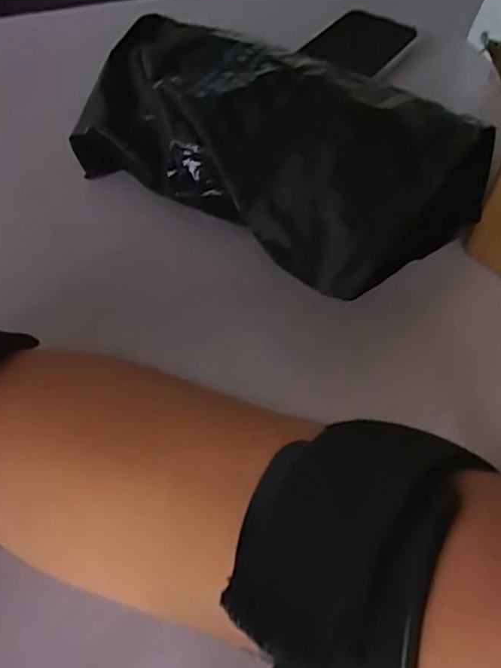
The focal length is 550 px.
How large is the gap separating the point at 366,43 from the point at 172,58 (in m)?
0.211

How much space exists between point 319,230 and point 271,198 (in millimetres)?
33

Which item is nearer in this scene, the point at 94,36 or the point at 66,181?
the point at 66,181

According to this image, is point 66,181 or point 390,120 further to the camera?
point 66,181

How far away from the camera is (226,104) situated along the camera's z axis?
1.057ft

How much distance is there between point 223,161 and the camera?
1.052ft

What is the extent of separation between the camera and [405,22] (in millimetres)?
487

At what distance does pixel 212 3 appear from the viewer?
578 mm

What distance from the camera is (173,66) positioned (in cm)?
35.2

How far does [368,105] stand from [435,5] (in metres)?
0.257

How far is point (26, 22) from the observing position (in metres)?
0.521

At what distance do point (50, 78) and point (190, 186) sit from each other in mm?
390

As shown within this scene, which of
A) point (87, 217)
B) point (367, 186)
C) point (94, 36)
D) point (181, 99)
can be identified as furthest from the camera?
point (94, 36)

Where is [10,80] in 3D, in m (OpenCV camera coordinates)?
(-0.277, -0.291, 0.638)

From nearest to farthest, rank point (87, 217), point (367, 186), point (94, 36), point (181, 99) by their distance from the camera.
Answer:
1. point (367, 186)
2. point (181, 99)
3. point (87, 217)
4. point (94, 36)

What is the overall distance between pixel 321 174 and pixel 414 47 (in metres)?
0.269

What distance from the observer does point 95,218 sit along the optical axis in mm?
463

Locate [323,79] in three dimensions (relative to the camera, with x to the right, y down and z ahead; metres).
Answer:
(0.043, -0.150, 0.326)

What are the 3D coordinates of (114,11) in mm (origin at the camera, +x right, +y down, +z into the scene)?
(-132, -315, 541)

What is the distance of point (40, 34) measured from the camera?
1.739 ft

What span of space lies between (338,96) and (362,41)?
0.212 metres

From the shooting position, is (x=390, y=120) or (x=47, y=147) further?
(x=47, y=147)

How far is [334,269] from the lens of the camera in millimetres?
273
